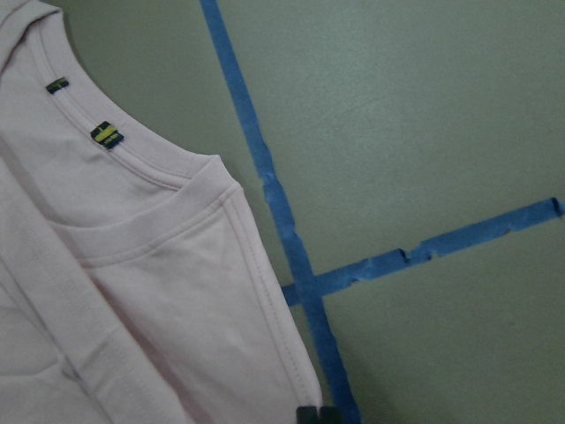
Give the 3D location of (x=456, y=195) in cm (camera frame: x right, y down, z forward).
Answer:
(8.5, -0.7, 20.2)

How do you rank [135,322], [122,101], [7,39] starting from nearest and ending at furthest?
[135,322] → [122,101] → [7,39]

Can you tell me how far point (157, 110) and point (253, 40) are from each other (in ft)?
0.23

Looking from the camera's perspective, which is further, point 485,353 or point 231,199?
point 231,199

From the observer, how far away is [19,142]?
0.755 ft

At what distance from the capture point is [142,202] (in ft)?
0.69

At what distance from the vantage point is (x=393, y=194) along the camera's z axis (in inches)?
8.03

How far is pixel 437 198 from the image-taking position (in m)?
0.20

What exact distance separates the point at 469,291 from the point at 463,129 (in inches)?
3.34

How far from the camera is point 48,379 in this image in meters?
0.19

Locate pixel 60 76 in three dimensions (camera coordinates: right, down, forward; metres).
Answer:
(-0.134, -0.081, 0.244)

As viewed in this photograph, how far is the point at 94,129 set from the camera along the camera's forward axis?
0.748ft

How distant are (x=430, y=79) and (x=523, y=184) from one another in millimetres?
75

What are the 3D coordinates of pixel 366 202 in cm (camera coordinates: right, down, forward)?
(4.1, -0.4, 20.3)

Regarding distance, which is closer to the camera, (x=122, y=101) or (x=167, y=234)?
(x=167, y=234)

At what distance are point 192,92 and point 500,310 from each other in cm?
19.4

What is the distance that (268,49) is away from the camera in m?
0.24

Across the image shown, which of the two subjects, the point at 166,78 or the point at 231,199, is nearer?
the point at 231,199

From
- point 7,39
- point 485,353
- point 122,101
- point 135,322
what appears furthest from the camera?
point 7,39

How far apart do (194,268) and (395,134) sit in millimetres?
125

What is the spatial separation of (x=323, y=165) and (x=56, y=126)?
15.3 centimetres

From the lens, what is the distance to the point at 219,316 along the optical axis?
0.646 feet

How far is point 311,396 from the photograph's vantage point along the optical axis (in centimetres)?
17.3
